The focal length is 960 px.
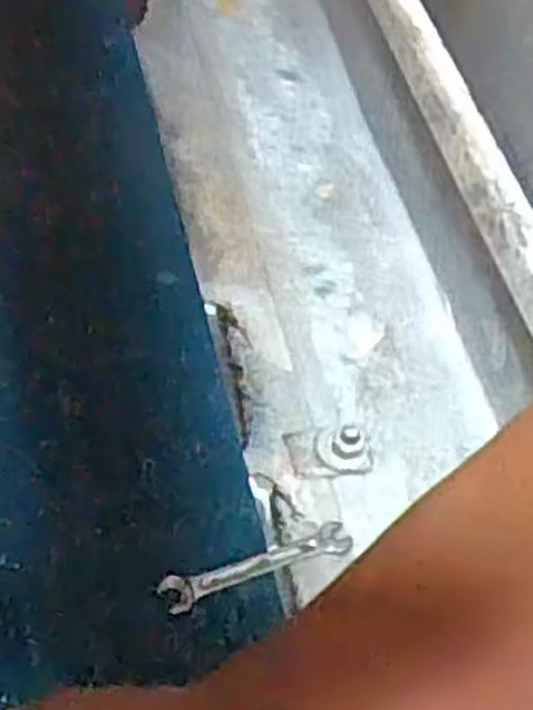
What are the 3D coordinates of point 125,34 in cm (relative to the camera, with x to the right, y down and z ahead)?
(-11.4, -25.8, 76.9)

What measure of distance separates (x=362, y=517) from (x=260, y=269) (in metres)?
0.20

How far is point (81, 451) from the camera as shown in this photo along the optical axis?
0.59m

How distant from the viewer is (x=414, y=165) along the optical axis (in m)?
0.68

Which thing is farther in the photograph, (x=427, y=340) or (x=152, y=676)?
(x=427, y=340)

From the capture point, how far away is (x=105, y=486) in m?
0.58

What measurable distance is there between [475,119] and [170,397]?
0.25 metres

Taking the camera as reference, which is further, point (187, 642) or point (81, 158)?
point (81, 158)

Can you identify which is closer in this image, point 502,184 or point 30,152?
point 502,184

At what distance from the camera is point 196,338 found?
2.092 ft

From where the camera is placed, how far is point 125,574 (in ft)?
1.79

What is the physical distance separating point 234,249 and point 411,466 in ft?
0.66

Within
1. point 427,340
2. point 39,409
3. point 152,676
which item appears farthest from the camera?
point 427,340

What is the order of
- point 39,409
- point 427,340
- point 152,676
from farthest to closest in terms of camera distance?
1. point 427,340
2. point 39,409
3. point 152,676

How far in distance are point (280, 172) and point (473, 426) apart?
245 millimetres

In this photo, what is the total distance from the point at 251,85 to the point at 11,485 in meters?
0.39

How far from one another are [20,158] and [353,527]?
0.35m

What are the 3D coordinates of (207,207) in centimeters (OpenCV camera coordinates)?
(-4.3, -10.8, 69.8)

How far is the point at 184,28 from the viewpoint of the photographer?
79.7 cm

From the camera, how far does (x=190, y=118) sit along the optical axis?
2.433 ft

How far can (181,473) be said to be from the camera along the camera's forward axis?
58.6 centimetres

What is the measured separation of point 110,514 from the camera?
56.6cm

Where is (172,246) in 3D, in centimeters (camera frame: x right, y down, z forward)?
(-6.7, -7.7, 67.2)
